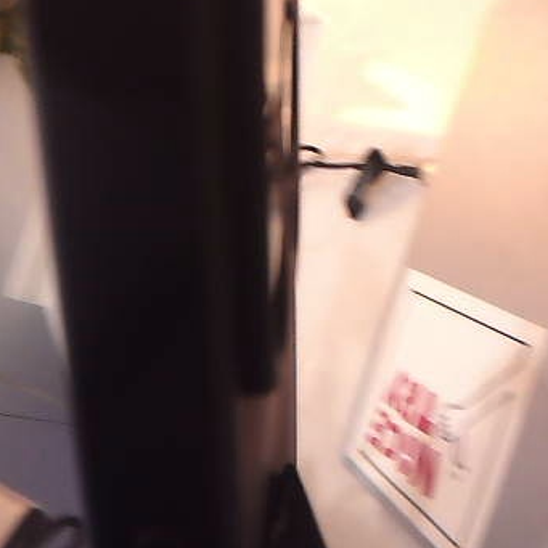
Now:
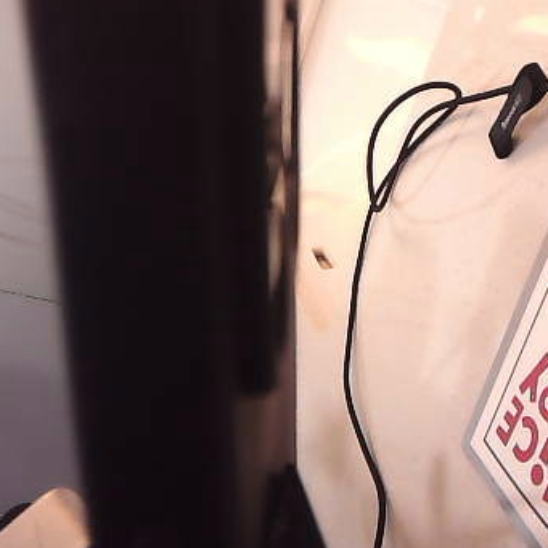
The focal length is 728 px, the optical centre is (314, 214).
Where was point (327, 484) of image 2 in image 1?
hidden
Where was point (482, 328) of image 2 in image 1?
[346, 364]
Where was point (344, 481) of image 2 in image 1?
hidden
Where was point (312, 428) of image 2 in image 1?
hidden
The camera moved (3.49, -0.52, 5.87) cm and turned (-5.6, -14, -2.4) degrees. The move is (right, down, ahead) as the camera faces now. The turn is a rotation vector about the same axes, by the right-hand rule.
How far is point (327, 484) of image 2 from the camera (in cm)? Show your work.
Match in image 1: hidden, so can't triangulate
Depth ≈ 44.3 cm
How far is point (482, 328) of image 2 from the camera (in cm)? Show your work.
Match in image 1: (346, 364)
Lens distortion: small
Without the rotation = (346, 364) rotated by (5.6, 14, 2.4) degrees = (523, 300)
Disparity in x = 523 - 482 = 41 px
Pixels from centre = 523 - 314 = 209 px
Depth = (focal length * move right - pixels from centre * move ahead) / disparity = (728 * 3.49 - 209 * 5.87) / 41 = (2540.72 - 1226.83) / 41 = 1313.89 / 41 = 32.0 cm
